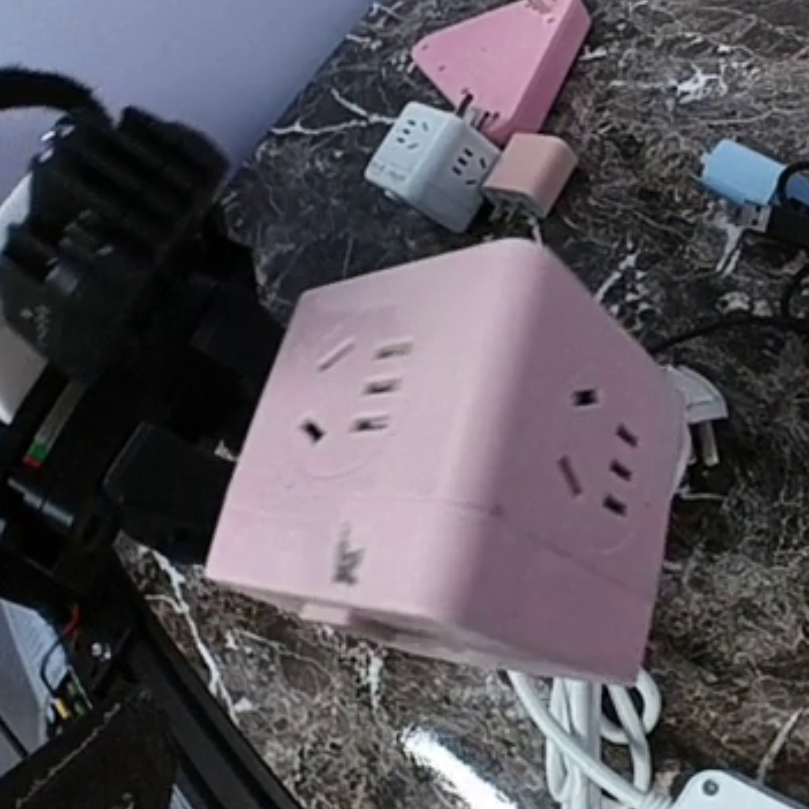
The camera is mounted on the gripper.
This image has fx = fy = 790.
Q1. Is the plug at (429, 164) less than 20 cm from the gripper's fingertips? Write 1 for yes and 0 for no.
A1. 0

